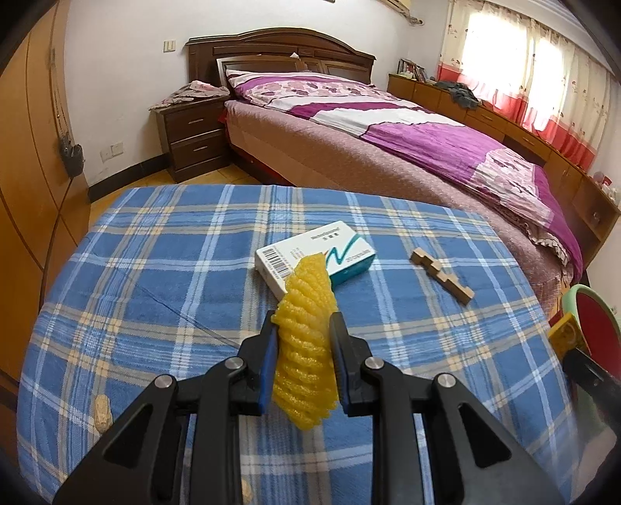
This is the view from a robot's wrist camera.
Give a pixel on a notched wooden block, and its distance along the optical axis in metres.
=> (443, 276), 0.204 meters
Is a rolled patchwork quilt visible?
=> No.
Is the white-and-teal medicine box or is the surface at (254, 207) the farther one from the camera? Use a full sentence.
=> From the camera's viewpoint, the farther of the white-and-teal medicine box and the surface at (254, 207) is the surface at (254, 207).
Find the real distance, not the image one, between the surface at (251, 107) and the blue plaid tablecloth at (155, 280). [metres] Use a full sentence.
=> The straight-line distance between the surface at (251, 107) and the blue plaid tablecloth at (155, 280) is 1.323 meters.
